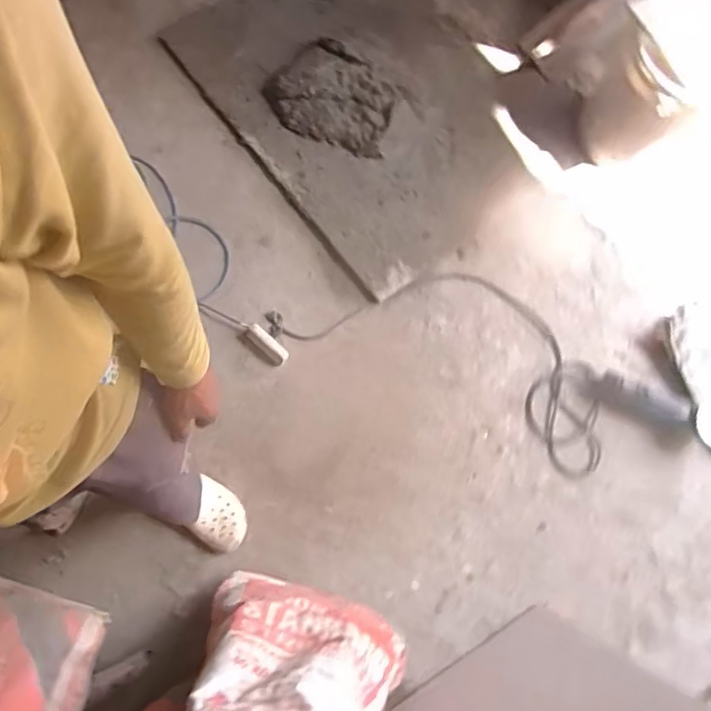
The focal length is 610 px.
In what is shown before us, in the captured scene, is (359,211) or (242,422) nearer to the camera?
(242,422)

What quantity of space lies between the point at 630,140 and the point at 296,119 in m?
0.844

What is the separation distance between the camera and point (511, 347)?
1494mm

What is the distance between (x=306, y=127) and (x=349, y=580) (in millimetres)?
1073

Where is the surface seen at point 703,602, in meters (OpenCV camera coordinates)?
(0.729, 0.528, 1.445)

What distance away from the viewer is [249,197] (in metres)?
1.494

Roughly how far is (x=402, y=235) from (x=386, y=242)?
0.143ft

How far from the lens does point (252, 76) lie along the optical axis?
1537mm

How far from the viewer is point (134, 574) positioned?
124.3cm

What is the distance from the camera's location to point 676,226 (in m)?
1.636

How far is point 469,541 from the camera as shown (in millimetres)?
1371

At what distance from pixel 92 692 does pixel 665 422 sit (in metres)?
1.319

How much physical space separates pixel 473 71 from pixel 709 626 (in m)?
1.426

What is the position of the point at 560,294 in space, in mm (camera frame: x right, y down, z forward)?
(480, -148, 1558)

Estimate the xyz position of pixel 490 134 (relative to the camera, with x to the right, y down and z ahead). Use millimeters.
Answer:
(335, -572, 1636)

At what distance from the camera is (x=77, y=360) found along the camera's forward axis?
1.288 feet

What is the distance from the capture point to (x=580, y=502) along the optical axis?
1455mm

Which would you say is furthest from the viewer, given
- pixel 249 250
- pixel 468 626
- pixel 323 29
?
pixel 323 29

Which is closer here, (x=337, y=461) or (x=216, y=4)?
(x=337, y=461)

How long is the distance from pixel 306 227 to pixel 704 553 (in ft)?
3.757

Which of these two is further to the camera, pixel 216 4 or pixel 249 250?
pixel 216 4

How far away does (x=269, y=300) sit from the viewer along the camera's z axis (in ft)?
4.663

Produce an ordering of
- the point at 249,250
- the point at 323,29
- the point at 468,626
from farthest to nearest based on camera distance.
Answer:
the point at 323,29
the point at 249,250
the point at 468,626
